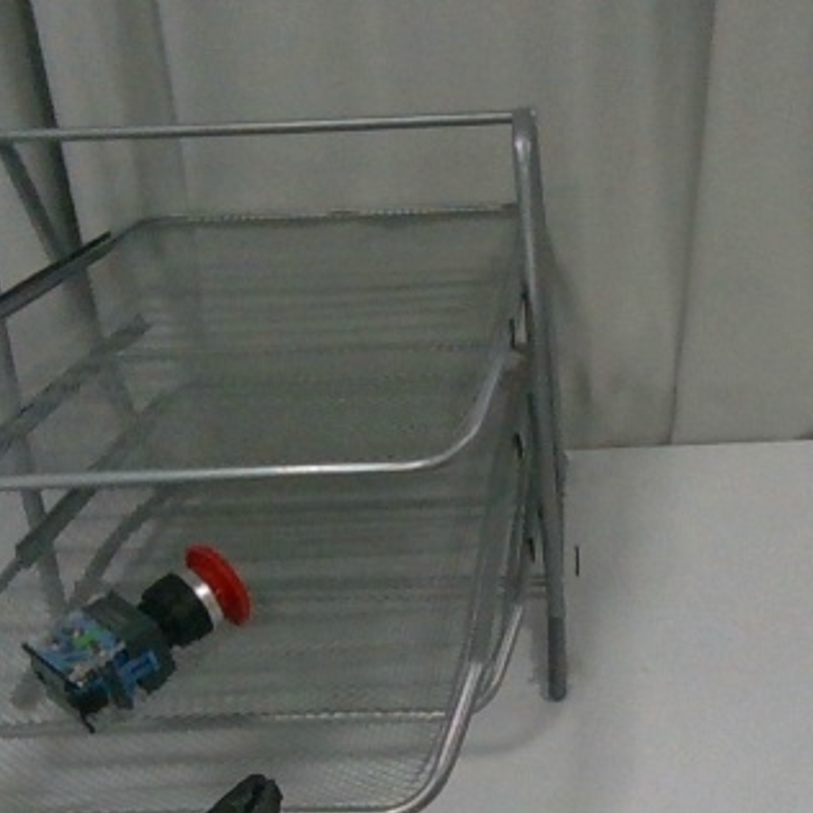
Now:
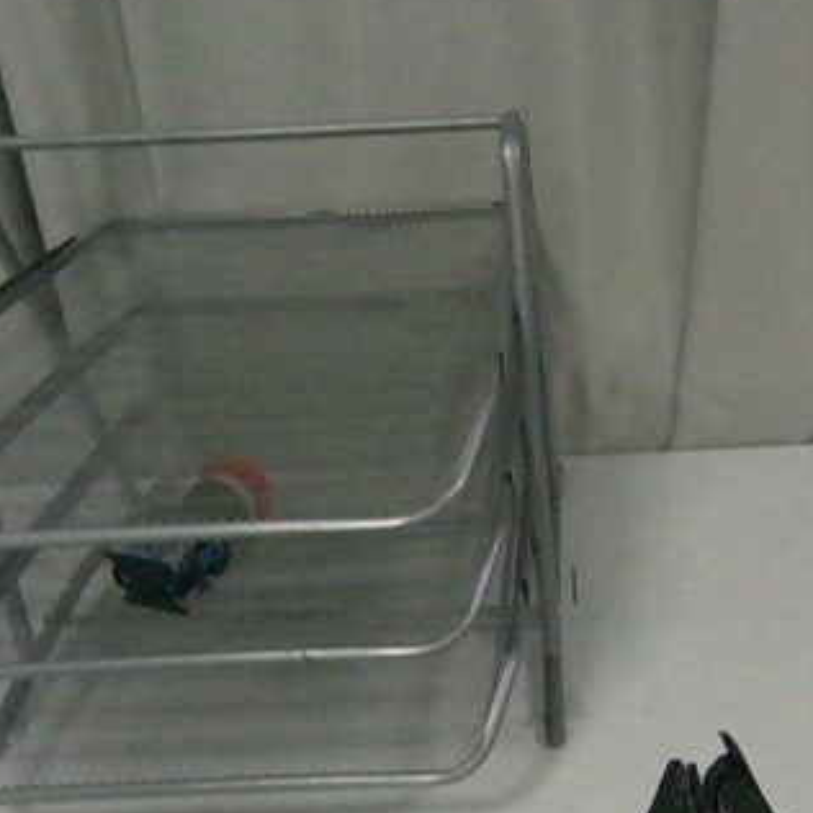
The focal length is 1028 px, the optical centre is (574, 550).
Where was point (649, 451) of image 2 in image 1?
[650, 445]
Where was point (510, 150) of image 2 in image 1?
[521, 143]
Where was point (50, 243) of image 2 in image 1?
[86, 237]
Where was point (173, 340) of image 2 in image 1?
[200, 330]
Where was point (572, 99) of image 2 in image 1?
[578, 106]
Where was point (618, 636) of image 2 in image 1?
[618, 605]
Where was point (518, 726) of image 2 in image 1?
[523, 682]
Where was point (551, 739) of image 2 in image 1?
[555, 693]
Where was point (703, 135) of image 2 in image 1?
[700, 140]
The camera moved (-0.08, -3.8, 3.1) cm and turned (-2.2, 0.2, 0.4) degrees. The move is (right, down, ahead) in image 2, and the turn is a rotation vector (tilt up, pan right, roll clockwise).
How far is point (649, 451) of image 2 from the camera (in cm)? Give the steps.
In image 1: (650, 445)
Lens distortion: small
Without the rotation = (650, 445) rotated by (2.2, -0.2, -0.4) degrees = (646, 404)
Disparity in y = 404 − 451 = -47 px
Pixels from centre = 404 − 550 = -146 px
Depth = (focal length × move down − pixels from centre × move ahead) ÷ disparity = (1028 × (-3.8) − (-146) × 3.1) ÷ (-47) = (-3906.4 − (-452.6)) ÷ (-47) = -3453.8 ÷ (-47) = 73.5 cm
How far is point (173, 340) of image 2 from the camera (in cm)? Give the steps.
In image 1: (200, 330)
Lens distortion: small
Without the rotation = (200, 330) rotated by (2.2, -0.2, -0.4) degrees = (191, 291)
Disparity in y = 291 − 340 = -49 px
Pixels from centre = 291 − 550 = -259 px
Depth = (focal length × move down − pixels from centre × move ahead) ÷ disparity = (1028 × (-3.8) − (-259) × 3.1) ÷ (-49) = (-3906.4 − (-802.9)) ÷ (-49) = -3103.5 ÷ (-49) = 63.3 cm
